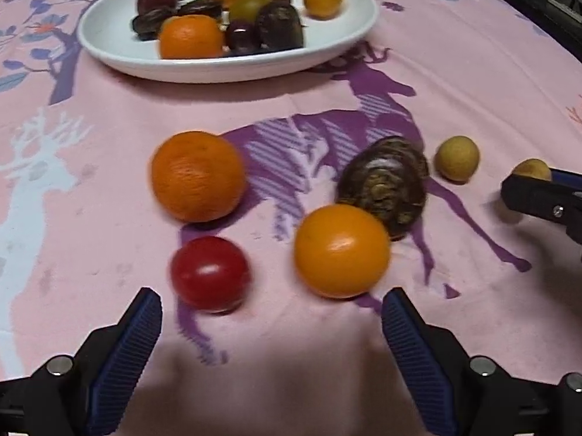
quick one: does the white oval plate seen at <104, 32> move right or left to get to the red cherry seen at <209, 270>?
right
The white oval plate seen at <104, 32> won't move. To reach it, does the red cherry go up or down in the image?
up
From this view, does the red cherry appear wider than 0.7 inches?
yes
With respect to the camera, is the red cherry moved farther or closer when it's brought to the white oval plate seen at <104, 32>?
farther
